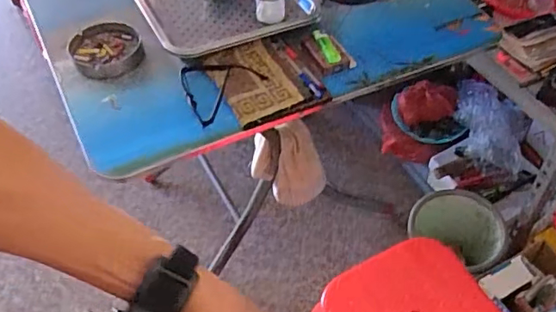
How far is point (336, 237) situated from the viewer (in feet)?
4.96

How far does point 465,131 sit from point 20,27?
75.45 inches

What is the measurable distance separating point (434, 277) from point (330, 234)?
639 mm

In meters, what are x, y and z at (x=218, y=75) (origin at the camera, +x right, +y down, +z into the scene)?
(-0.096, -0.132, 0.915)

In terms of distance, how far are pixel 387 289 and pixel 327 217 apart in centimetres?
64.5

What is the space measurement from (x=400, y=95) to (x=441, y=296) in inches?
34.74

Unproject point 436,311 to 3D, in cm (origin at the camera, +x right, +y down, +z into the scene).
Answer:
(25.9, 25.4, 85.8)

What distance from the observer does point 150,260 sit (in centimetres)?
40.5

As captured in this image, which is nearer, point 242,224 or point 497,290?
point 497,290

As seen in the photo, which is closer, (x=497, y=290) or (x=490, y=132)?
(x=497, y=290)

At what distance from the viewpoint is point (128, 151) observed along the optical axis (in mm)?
853

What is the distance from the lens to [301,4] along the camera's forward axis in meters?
1.01

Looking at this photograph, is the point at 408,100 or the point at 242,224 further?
the point at 408,100

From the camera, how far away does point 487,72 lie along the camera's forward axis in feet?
3.57

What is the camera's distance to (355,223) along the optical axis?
4.952ft

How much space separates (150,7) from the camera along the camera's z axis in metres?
1.00

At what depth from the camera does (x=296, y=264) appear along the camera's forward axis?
148.4cm

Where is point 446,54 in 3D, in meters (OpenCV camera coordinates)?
(0.318, -0.192, 1.008)

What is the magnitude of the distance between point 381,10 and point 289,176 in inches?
16.88

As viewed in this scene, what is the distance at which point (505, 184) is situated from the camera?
55.77 inches

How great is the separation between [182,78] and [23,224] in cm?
54.5

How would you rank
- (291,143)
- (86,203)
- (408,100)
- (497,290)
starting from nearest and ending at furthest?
(86,203) → (497,290) → (291,143) → (408,100)

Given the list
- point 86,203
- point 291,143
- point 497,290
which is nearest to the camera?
point 86,203
